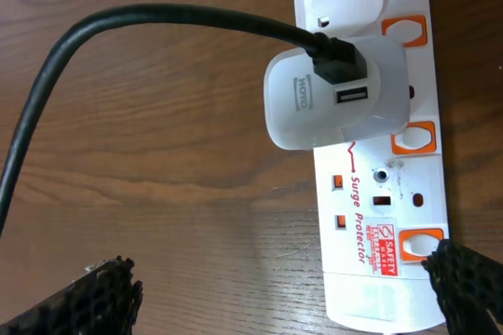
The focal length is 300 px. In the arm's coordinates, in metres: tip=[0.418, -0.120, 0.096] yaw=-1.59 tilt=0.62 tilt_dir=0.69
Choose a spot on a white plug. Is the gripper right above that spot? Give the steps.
White plug: pixel (321, 114)
Where the gripper would land: (332, 231)
Offset right in the picture ≈ 0.004 m
Offset up in the picture ≈ 0.059 m
Picture right, in the arm's axes = (cos(yaw), sin(yaw)) = (cos(-1.59), sin(-1.59)) = (-0.019, -1.000)
Picture up, in the arm's axes = (-sin(yaw), cos(yaw)) = (1.000, -0.019)
Move = offset right × picture right + offset up × picture up = 0.004 × (-0.019, -1.000) + 0.059 × (1.000, -0.019) = (0.059, -0.005) m
New position = tip + move = (0.418, -0.120) + (0.059, -0.005) = (0.477, -0.125) m
Length of the move = √(0.059² + (-0.005)²) = 0.059 m
Lined up (within 0.02 m)? 0.059 ≥ 0.02, so no
